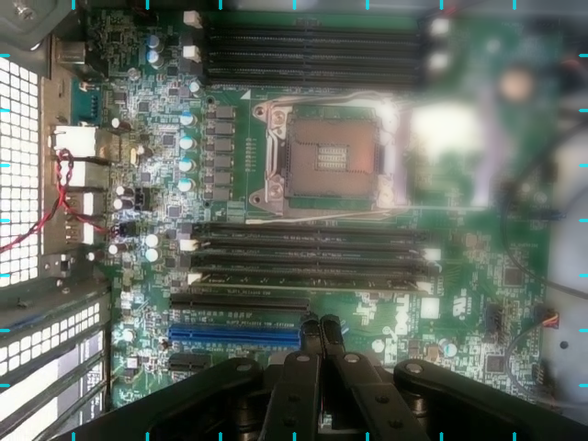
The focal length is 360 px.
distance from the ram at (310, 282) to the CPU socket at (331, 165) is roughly 7.5 cm
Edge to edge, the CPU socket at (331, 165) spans 5.8 cm.
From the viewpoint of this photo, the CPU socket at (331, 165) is 22.8 cm away.
